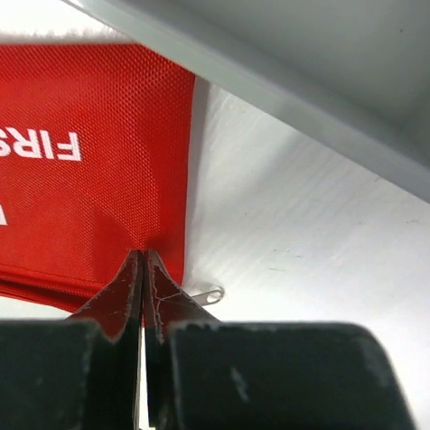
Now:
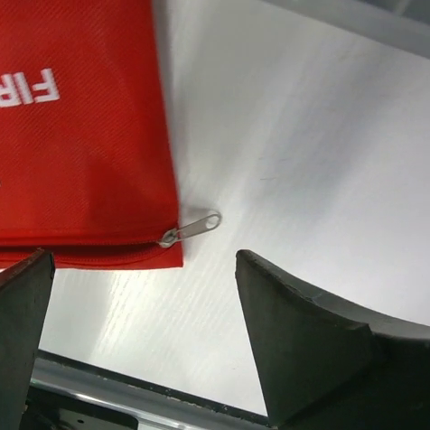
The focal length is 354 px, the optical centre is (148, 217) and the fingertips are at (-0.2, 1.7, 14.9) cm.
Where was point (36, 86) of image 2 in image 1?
[60, 145]
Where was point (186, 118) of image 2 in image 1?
[209, 203]
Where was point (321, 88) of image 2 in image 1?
[347, 202]
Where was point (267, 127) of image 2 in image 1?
[287, 225]
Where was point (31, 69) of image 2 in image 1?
[57, 129]
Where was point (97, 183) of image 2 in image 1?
[105, 242]
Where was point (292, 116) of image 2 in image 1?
[313, 220]
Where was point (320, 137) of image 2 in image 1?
[336, 245]
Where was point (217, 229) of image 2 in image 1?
[217, 303]
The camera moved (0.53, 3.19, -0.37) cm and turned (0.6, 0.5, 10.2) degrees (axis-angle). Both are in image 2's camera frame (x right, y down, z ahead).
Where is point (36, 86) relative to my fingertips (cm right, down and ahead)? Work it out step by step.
Match in image 1: (60, 145)
Lens distortion: small
Without the rotation = (60, 145) rotated by (-0.6, -0.5, -10.2) degrees = (46, 166)
Disparity in y = 166 - 86 = 80 px
Pixels from centre = 166 - 217 = -51 px
Depth = (focal length × move down - pixels from centre × move ahead) / disparity = (354 × 3.19 - (-51) × (-0.37)) / 80 = (1129.26 - 18.87) / 80 = 1110.39 / 80 = 13.9 cm
Right of the camera = (x - centre x) × depth / focal length = (36 - 148) × 13.9 / 354 = -4.4 cm
Down from the camera = (y - centre y) × depth / focal length = (86 - 217) × 13.9 / 354 = -5.1 cm
Offset = (right, down, depth) - fingertips = (-4.4, -5.1, 13.9) - (-0.2, 1.7, 14.9) = (-4.2, -6.8, -1.0) cm
Between the fingers? no
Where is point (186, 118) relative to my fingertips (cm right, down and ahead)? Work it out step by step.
Match in image 1: (209, 203)
Lens distortion: small
Without the rotation = (209, 203) rotated by (-0.6, -0.5, -10.2) degrees = (203, 196)
Disparity in y = 196 - 118 = 78 px
Pixels from centre = 196 - 217 = -21 px
Depth = (focal length × move down - pixels from centre × move ahead) / disparity = (354 × 3.19 - (-21) × (-0.37)) / 78 = (1129.26 - 7.77) / 78 = 1121.49 / 78 = 14.4 cm
Right of the camera = (x - centre x) × depth / focal length = (186 - 148) × 14.4 / 354 = 1.5 cm
Down from the camera = (y - centre y) × depth / focal length = (118 - 217) × 14.4 / 354 = -4.0 cm
Offset = (right, down, depth) - fingertips = (1.5, -4.0, 14.4) - (-0.2, 1.7, 14.9) = (1.7, -5.7, -0.5) cm
Between the fingers? no
